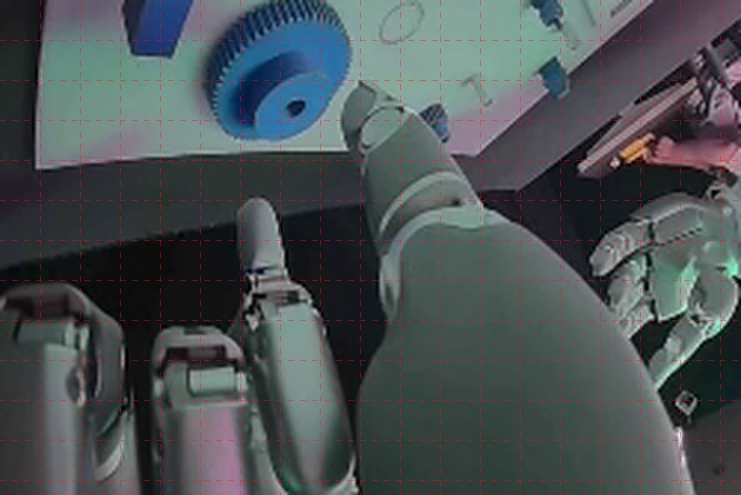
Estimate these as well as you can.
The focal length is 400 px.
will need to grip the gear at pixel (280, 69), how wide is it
The real-world width of the gear at pixel (280, 69) is close to 2.2 in.
